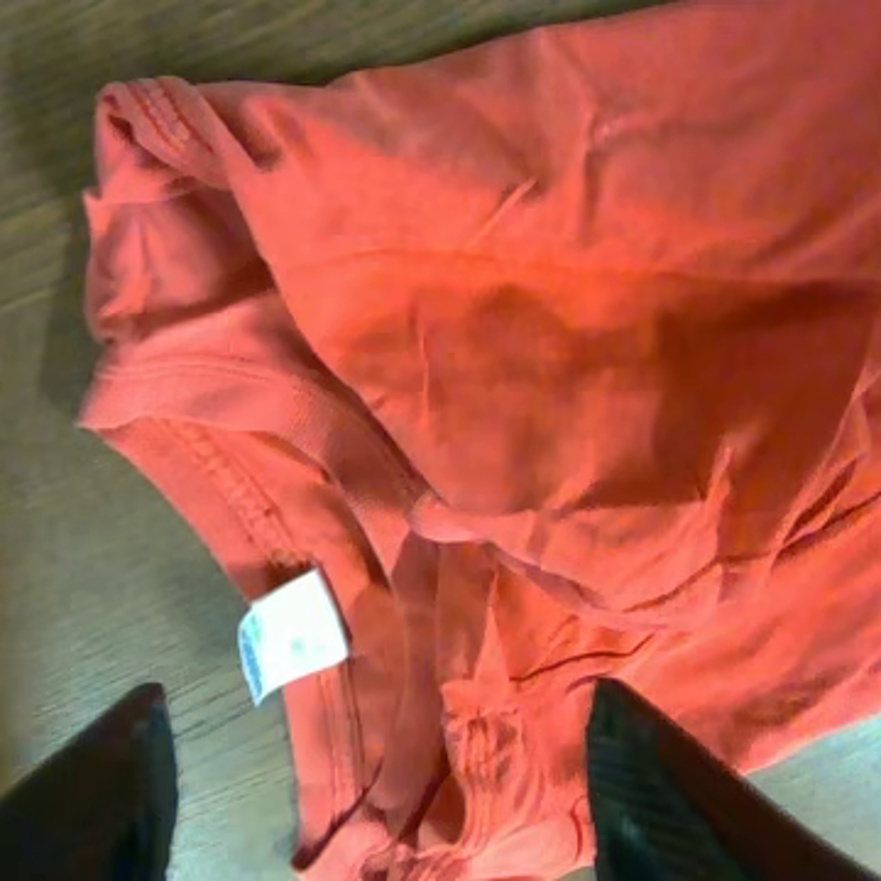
Measured sideways from the fingers, the position of the neck label at pixel x=287, y=649 is 33 millimeters to the left.
Measured along the approach axis, the fingertips are short of the neck label at pixel x=287, y=649 by 132 millimeters.
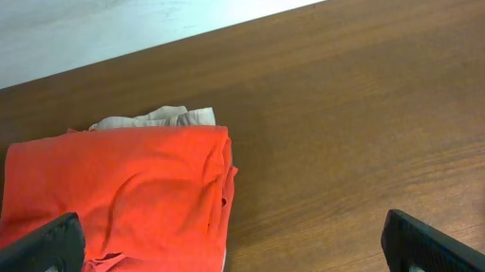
Measured sideways from the fingers, the position of the orange-red T-shirt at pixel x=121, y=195 is 121 millimeters to the left.
Measured along the approach axis, the fingertips are short of the orange-red T-shirt by 185 millimeters.
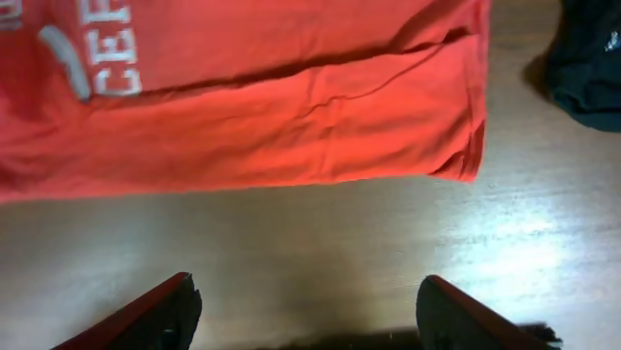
Measured sideways from the fingers, the position of the dark crumpled cloth at pixel x=592, y=67 is 256 millimeters to the right.
Measured along the approach axis, the fingertips are short of the dark crumpled cloth at pixel x=592, y=67 by 227 millimeters.
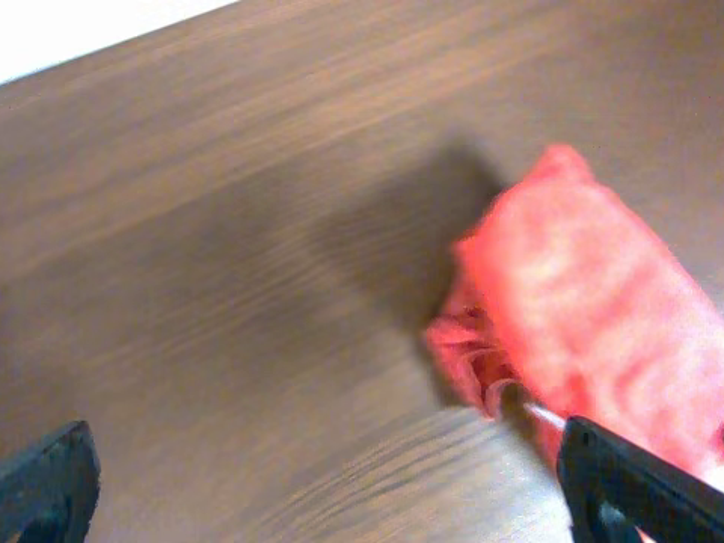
Measured sideways from the fingers, the position of the T-shirt at pixel x=602, y=308 is 190 millimeters to the right.
Measured along the approach axis, the fingertips are short of the T-shirt at pixel x=602, y=308 by 226 millimeters.
